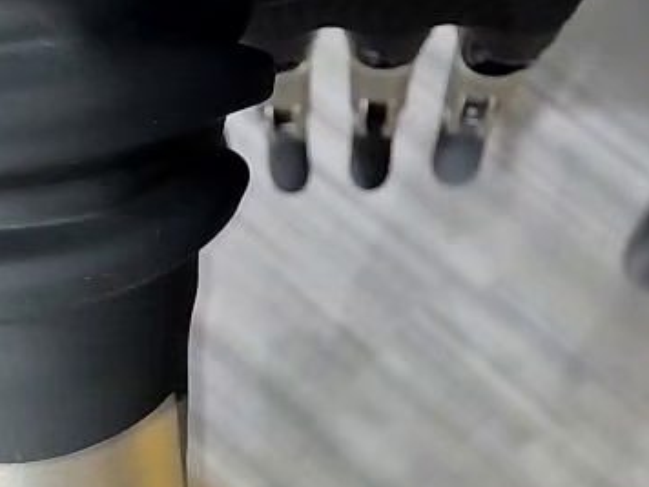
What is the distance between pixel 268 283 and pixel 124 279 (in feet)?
2.009

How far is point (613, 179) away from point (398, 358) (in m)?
0.298

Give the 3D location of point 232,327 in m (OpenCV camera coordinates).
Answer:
(-0.117, 0.107, 0.698)

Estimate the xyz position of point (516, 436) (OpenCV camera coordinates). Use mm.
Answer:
(219, 222, 645)

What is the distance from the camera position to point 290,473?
72.5cm

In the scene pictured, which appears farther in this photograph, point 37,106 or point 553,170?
point 553,170

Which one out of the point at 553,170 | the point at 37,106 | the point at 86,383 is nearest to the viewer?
the point at 37,106

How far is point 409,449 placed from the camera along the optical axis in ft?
2.226

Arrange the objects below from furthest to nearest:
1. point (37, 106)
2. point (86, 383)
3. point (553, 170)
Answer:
point (553, 170), point (86, 383), point (37, 106)

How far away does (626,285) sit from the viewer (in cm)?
57.9

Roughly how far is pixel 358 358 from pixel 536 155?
0.995 feet

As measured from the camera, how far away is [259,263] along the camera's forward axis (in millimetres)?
670

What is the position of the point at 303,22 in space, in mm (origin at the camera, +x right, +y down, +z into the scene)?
(-4, -43, 108)

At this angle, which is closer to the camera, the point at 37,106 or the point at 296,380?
the point at 37,106

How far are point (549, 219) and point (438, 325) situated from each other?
0.166 metres

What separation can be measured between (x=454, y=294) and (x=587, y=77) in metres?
0.256

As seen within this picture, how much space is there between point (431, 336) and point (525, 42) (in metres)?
0.532

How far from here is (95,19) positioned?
0.169ft

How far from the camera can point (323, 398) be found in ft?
2.266

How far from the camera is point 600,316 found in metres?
0.593

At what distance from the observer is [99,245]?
60mm

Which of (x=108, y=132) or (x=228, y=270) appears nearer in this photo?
(x=108, y=132)

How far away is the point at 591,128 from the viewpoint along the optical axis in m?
0.552
